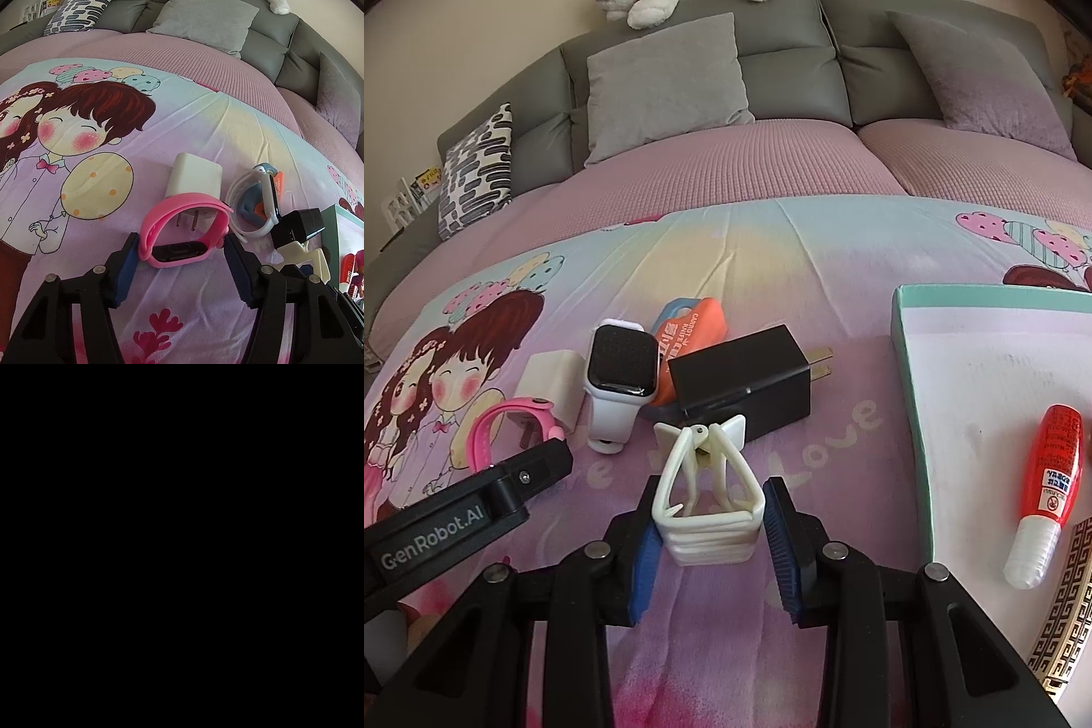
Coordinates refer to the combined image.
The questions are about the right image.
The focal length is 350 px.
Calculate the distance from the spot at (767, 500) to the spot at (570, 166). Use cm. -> ~112.5 cm
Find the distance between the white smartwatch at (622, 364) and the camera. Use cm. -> ~14.1 cm
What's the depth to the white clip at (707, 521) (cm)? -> ~9.2 cm
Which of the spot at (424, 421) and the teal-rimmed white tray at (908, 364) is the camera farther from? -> The spot at (424, 421)
